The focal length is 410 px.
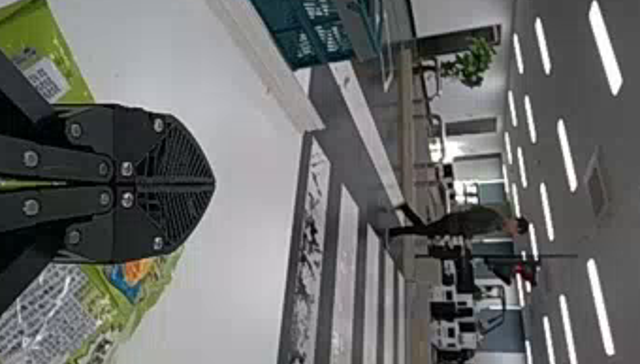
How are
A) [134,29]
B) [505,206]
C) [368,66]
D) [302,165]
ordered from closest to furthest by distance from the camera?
[134,29] → [302,165] → [368,66] → [505,206]

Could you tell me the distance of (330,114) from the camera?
135.01 inches

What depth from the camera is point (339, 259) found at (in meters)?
3.331

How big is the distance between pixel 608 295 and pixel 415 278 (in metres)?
2.629

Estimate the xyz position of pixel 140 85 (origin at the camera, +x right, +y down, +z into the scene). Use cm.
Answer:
(-16.4, -8.8, 37.8)

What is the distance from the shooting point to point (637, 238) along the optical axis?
406.8 centimetres

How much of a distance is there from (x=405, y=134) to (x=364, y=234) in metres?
3.642

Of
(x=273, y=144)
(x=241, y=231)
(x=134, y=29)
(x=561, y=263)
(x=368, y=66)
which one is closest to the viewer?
(x=134, y=29)

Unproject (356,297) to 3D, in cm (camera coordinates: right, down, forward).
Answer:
(33.8, 104.8, 372.3)

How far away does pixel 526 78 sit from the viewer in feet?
29.599

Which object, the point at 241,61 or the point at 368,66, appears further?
the point at 368,66

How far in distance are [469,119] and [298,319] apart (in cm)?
931.5

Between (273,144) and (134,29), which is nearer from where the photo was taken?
(134,29)

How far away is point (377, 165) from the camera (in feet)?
16.627

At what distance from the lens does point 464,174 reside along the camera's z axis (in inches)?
422.62

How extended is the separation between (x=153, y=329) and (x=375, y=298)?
4.273m

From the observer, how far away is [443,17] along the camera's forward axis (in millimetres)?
9671

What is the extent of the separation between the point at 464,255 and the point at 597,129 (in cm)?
457.4

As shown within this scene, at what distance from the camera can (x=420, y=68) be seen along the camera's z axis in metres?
8.722

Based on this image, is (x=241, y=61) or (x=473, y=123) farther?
(x=473, y=123)

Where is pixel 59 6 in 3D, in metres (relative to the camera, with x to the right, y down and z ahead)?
(-0.193, -0.130, 0.309)

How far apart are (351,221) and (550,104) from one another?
5464 millimetres

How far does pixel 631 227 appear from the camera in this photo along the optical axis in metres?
4.189
